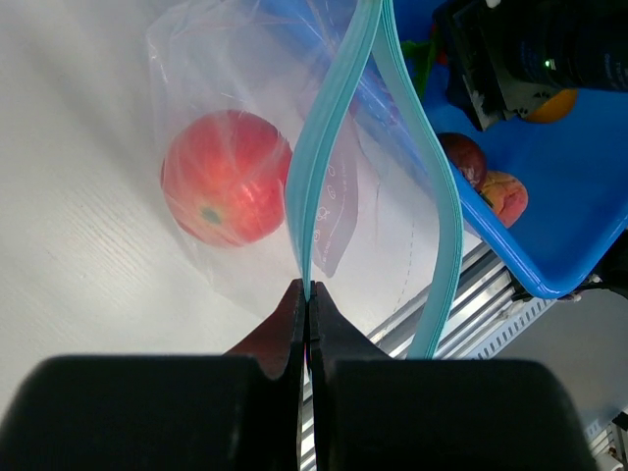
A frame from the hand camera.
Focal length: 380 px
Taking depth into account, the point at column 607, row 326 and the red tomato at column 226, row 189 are 0.673 meters apart.
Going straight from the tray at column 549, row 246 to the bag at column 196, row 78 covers 0.341 meters.
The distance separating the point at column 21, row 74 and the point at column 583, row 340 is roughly 0.759 meters.
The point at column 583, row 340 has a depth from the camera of 0.598 meters.
